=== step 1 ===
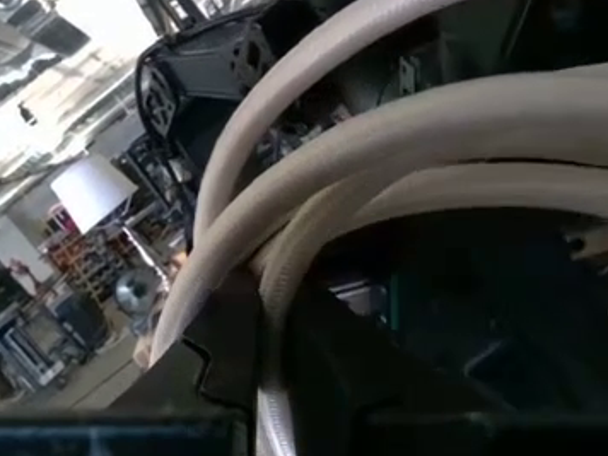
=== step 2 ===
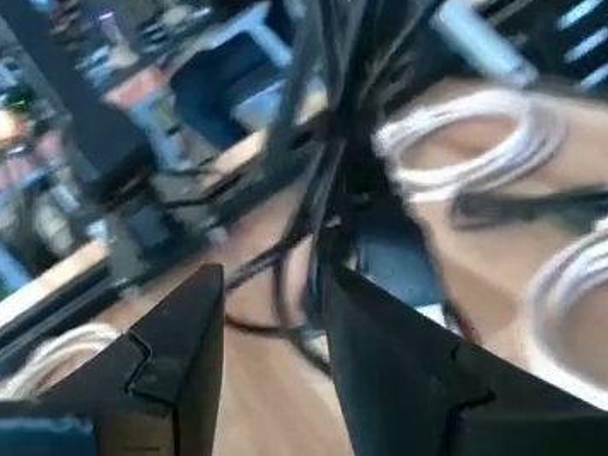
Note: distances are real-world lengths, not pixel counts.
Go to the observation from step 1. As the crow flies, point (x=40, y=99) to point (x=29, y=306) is 6.5 feet.
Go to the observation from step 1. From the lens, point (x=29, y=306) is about 16.6 feet away.
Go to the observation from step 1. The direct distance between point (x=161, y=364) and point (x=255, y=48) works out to 0.6 feet.
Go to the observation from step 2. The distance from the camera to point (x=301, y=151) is 2.1 feet.
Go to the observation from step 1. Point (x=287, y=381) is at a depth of 0.3 feet.
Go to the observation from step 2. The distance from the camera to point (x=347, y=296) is 0.3 feet.
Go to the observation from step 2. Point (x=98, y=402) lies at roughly 0.2 feet from the camera.
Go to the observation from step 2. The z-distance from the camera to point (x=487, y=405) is 0.2 feet.
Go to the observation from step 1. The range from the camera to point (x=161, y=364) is 0.2 feet.
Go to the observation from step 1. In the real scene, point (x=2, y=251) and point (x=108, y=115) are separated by 5.4 feet, point to point.
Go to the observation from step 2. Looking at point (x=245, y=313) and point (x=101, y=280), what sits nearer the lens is point (x=245, y=313).
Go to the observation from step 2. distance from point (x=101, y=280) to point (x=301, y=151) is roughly 0.9 feet
